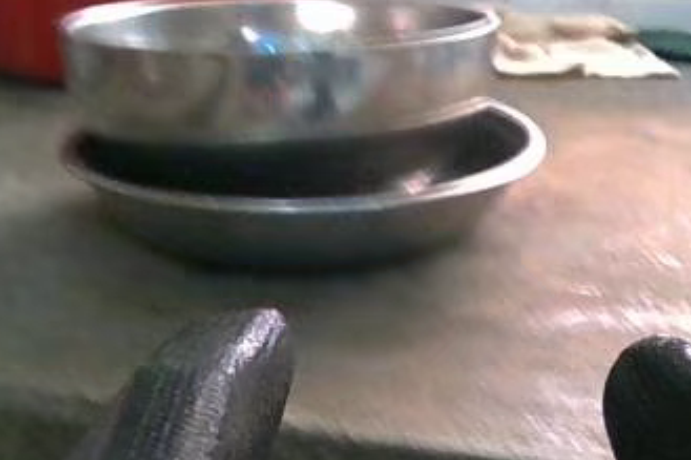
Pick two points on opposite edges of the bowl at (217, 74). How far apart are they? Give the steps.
Physical size ~ 13.2 cm
Edge pixels: (68, 74), (488, 74)
Size in pixels = 488 - 68 = 420 px
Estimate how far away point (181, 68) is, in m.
0.23
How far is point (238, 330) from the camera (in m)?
0.09
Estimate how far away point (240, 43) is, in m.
0.33
